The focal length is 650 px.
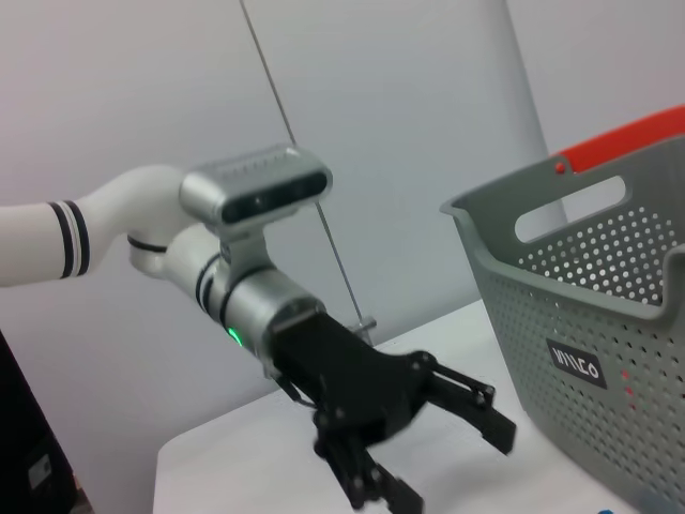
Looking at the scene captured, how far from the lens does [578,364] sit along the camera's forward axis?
0.382m

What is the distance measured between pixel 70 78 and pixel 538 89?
20.93 inches

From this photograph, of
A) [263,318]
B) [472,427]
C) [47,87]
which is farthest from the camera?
[47,87]

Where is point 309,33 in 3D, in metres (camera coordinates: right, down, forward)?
(-0.044, -0.254, 0.734)

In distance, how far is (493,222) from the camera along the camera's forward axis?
0.531 meters

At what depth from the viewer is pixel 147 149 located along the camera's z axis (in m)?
0.716

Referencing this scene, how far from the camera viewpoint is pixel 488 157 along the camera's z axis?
0.815 meters

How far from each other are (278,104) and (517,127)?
0.990 ft

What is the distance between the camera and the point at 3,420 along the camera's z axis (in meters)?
0.825

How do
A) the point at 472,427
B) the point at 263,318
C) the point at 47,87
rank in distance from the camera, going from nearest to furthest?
the point at 263,318
the point at 472,427
the point at 47,87

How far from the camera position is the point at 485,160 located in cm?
81.5

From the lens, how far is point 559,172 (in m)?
0.546

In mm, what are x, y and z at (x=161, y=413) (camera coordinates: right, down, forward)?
(-221, 182, 768)

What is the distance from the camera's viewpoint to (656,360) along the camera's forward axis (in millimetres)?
310

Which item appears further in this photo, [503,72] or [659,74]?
[503,72]

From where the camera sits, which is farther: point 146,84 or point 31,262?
point 146,84

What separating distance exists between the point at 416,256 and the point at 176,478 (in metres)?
0.376

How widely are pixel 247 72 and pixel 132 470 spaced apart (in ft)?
1.581

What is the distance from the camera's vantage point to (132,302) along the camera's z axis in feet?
2.432

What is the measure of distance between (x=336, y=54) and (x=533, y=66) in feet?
0.778

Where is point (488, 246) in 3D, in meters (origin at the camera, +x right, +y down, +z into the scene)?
(0.115, -0.010, 0.532)

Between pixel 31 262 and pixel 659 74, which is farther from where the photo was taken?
pixel 659 74

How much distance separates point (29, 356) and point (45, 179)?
7.80 inches
